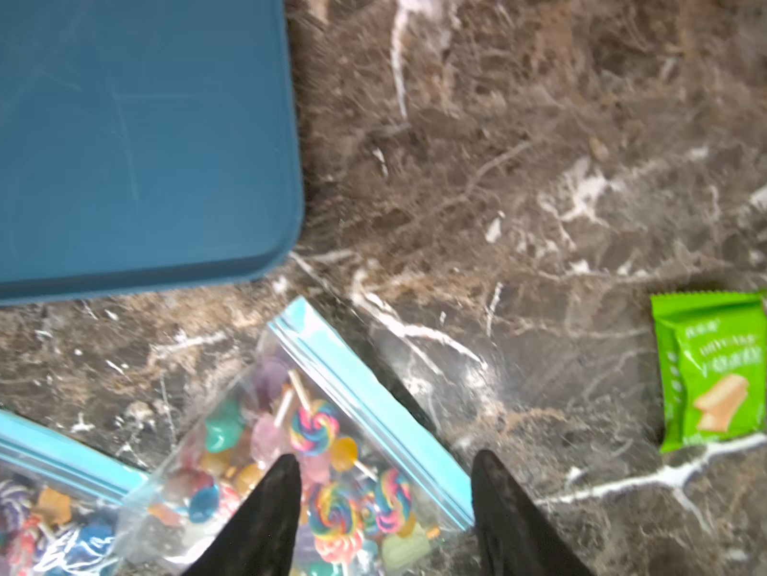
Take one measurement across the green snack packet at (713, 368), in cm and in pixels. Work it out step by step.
True span ~ 7.5 cm
Edges: (708, 291), (718, 441)
Span in the image = sqrt((718 - 708)**2 + (441 - 291)**2) = 150 px
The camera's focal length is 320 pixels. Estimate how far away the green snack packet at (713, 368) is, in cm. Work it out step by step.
Distance = focal length * true span / span in the image = 320 * 7.5 / 150 = 16.0 cm
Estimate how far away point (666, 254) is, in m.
0.163
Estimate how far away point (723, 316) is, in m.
0.152
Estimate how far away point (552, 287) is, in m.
0.167
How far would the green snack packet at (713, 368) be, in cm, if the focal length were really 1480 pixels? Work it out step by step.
Distance = focal length * true span / span in the image = 1480 * 7.5 / 150 = 74.0 cm
